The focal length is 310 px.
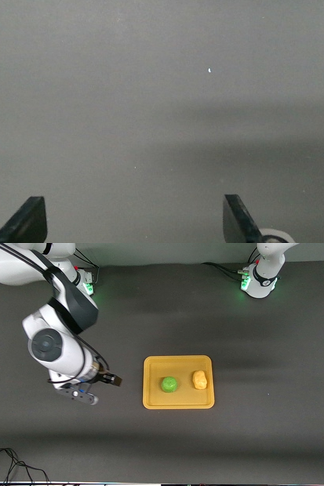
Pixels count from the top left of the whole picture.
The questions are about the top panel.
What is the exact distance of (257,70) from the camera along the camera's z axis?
510mm

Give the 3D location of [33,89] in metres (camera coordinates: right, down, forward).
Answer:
(-0.232, -0.057, 0.538)

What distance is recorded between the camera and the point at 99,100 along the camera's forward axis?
21.16 inches

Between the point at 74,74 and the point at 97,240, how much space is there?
327 mm

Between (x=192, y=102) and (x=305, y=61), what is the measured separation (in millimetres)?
199

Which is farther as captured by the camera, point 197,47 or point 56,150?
point 56,150

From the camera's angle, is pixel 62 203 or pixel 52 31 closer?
pixel 52 31

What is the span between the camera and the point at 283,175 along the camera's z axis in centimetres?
55.6

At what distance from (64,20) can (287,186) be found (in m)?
0.491

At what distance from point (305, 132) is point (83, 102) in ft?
1.290

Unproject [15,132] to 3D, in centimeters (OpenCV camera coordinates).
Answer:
(-27.4, 2.1, 56.1)

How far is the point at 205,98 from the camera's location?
52.7 cm

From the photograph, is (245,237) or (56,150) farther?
(56,150)

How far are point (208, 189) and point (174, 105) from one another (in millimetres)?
169

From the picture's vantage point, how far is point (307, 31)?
0.490 meters

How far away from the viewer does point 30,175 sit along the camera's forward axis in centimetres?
58.2

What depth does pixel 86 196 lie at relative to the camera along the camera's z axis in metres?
0.587

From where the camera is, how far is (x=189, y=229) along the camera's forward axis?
1.949 feet

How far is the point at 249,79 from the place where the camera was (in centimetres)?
51.5

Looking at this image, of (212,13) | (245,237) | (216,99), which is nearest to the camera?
(245,237)

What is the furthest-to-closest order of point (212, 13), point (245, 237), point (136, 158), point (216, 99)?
point (136, 158) > point (216, 99) > point (212, 13) > point (245, 237)

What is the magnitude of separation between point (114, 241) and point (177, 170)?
19.4cm

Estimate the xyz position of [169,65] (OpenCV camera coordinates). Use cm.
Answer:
(1.2, -9.6, 51.6)
